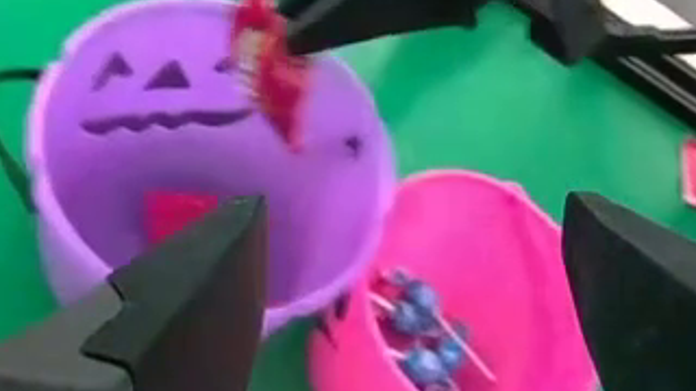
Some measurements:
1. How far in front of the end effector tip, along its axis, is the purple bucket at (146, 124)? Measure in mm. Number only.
312
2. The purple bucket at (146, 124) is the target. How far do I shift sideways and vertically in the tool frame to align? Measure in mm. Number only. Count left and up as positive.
(145, -106)
